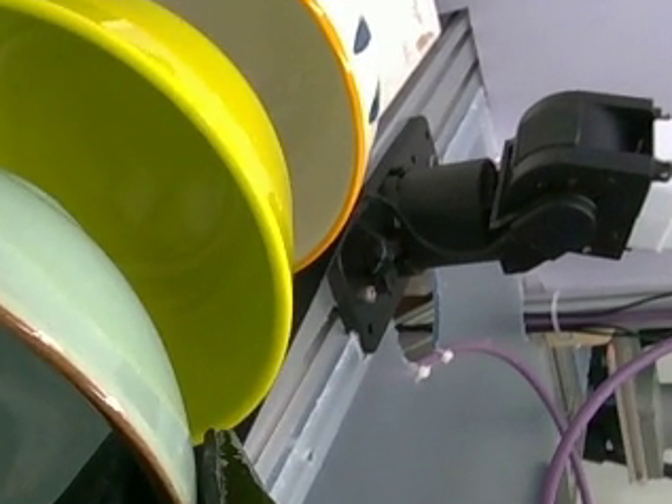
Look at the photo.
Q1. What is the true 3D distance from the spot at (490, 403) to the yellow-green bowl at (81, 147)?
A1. 608 mm

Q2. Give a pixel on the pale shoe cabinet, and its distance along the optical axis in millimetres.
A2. I can't tell, because I don't see any pale shoe cabinet.

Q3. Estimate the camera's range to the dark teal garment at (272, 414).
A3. This photo doesn't show any dark teal garment.

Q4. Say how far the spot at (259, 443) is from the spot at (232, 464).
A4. 261 mm

